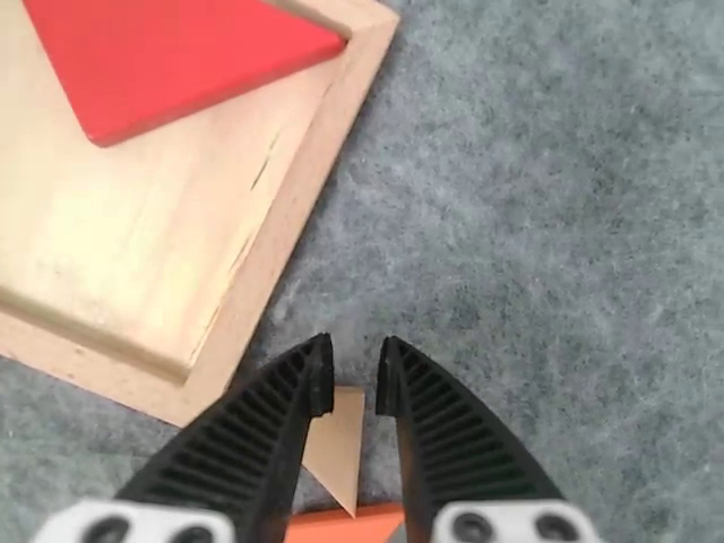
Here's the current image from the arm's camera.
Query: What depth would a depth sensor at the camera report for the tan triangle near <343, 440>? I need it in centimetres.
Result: Approx. 14 cm.
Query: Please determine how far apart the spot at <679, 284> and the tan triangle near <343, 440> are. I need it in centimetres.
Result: Approx. 11 cm.
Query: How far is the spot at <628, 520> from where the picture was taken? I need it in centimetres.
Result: Approx. 16 cm.
